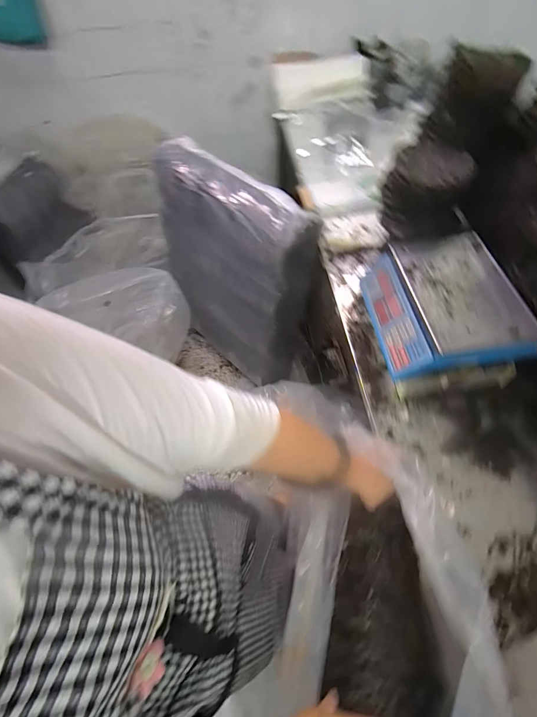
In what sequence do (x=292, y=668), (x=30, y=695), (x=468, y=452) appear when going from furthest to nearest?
(x=468, y=452) → (x=292, y=668) → (x=30, y=695)

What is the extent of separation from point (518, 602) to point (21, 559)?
0.791 meters

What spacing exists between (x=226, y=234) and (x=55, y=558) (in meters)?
1.183

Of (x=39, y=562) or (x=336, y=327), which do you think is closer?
(x=39, y=562)

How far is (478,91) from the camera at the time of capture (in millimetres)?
928

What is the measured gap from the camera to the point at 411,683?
416 mm

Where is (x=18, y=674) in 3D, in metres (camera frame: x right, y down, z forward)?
(-0.113, 0.145, 0.144)

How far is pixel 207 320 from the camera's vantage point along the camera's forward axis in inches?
57.22

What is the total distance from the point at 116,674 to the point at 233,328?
1279mm

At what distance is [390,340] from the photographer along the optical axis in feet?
2.539

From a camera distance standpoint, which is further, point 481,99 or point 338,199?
point 338,199

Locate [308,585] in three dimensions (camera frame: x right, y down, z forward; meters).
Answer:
(0.057, 0.315, 0.424)

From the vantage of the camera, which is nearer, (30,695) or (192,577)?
(30,695)

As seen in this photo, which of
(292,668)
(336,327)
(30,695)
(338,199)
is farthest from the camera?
(336,327)

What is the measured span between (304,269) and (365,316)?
28.7cm

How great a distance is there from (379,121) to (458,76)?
2.180 feet

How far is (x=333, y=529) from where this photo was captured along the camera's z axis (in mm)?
469

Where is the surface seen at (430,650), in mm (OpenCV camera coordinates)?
(226, 406, 406)

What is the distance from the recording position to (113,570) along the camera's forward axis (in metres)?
0.199

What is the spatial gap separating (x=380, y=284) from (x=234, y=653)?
821 mm

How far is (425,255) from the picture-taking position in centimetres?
83.0

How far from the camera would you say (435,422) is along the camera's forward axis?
2.565 feet

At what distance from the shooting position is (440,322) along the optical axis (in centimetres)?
71.0
